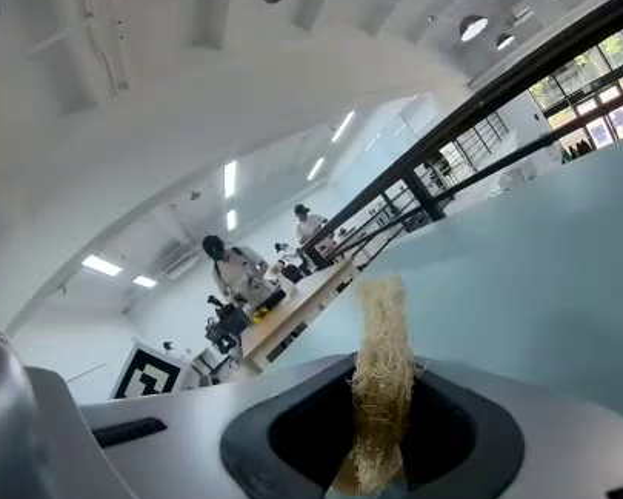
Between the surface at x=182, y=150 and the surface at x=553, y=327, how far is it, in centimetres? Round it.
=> 266 centimetres
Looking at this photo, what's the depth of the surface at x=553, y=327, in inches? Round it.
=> That's 5 inches.
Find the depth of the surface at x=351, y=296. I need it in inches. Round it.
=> 28 inches or so.
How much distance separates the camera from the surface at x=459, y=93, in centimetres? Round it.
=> Close to 443 centimetres.
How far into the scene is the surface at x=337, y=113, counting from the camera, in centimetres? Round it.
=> About 288 centimetres from the camera.
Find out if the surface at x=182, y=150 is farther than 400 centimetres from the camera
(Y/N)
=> N
